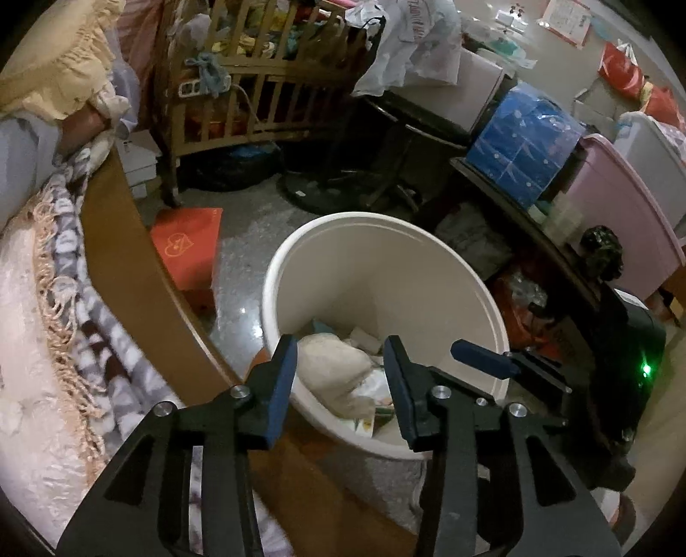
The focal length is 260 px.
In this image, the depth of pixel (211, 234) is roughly 66.9 cm.
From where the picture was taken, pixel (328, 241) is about 29.5 cm away.
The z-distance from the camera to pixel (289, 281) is 25.8 cm.
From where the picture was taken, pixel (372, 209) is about 114.7 cm away.
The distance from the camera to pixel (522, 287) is 80.6 cm.
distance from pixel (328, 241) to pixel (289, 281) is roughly 6.9 cm
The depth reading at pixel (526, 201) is 65.2 cm.
